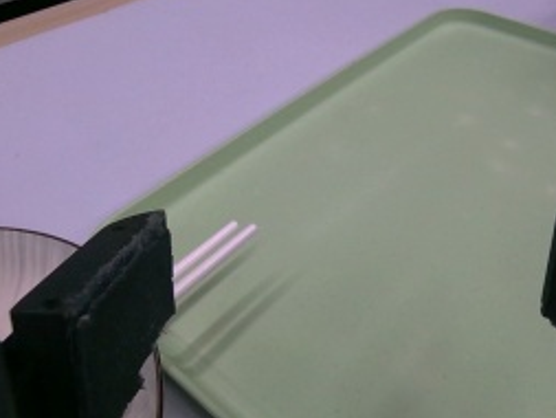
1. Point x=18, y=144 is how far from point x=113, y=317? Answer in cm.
Looks like 26.8 centimetres.
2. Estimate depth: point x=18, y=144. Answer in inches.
Depth: 11.8 inches.
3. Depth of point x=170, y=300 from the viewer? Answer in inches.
About 3.8 inches.
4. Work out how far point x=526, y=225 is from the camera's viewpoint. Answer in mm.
Somewhere near 235 millimetres.
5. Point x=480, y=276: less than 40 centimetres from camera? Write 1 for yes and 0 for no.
1
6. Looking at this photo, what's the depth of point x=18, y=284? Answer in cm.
About 20.5 centimetres.
